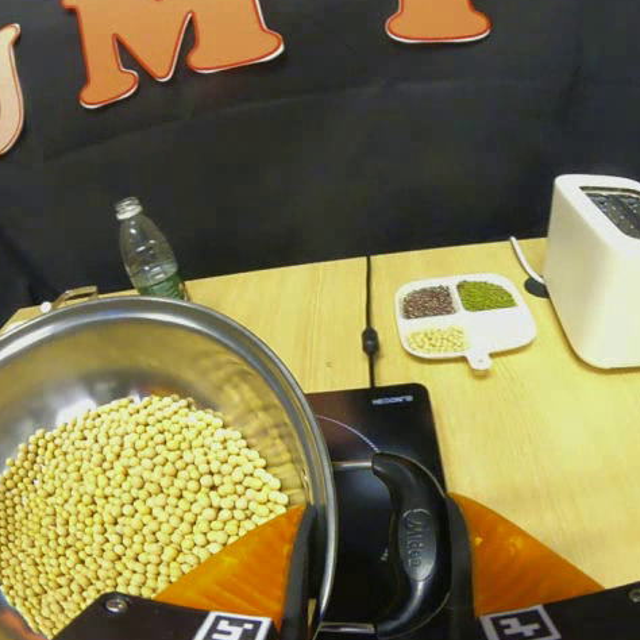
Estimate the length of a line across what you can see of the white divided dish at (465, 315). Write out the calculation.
True size ≈ 15.0 cm
Edges: (399, 332), (531, 315)
Size in pixels = √((531 − 399)² + (332 − 315)²) = 133 px
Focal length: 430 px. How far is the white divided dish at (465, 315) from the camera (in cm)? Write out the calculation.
Distance = focal length × true size ÷ size in pixels = 430 × 15.0 ÷ 133 = 48.5 cm
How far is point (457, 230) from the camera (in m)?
0.687
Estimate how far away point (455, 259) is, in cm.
61.0
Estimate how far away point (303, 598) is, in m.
0.076
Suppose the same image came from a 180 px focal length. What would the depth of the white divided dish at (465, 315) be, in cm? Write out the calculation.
Distance = focal length × true size ÷ size in pixels = 180 × 15.0 ÷ 133 = 20.3 cm
